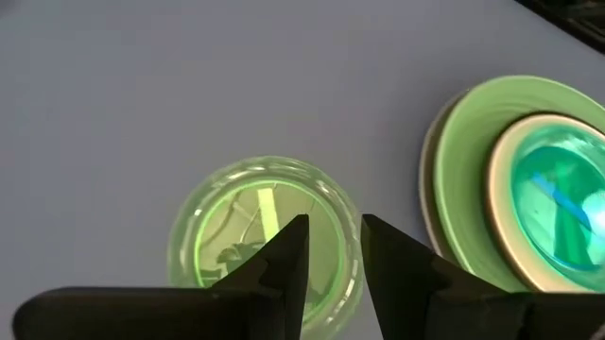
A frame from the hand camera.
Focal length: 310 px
How far left/right must the TCP travel to sit in line with the green plate at (511, 97)?
Options: left by 198 mm | right by 198 mm
right by 198 mm

Can you tell how far the green plate at (511, 97) is from the camera?
Options: 307 mm | 87 mm | 575 mm | 164 mm
307 mm

